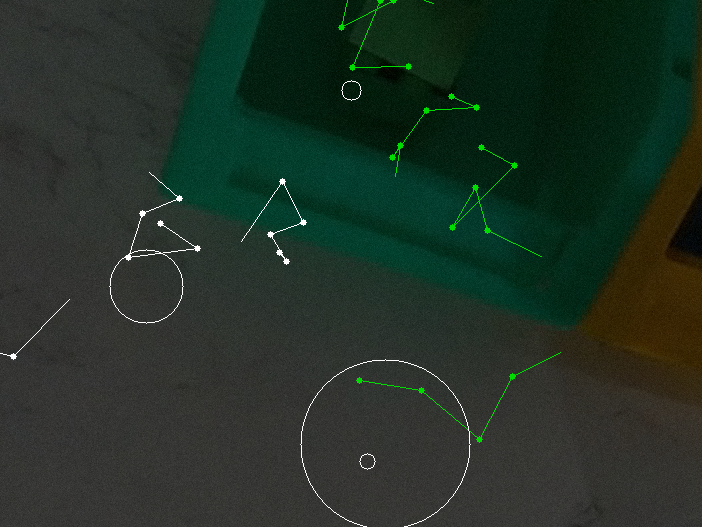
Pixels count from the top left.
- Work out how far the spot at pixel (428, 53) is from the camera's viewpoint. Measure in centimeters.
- 28.6 cm
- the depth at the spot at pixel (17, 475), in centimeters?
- 25.3 cm
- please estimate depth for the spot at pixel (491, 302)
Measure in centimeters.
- 28.6 cm
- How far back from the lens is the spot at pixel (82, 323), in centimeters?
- 27.3 cm
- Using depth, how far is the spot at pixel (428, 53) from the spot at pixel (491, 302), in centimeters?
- 7.0 cm
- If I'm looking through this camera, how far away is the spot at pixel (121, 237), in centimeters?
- 28.5 cm
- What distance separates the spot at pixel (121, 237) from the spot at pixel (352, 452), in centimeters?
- 8.5 cm
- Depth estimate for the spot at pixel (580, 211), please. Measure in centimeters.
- 28.6 cm
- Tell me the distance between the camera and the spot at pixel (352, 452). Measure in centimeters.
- 28.3 cm
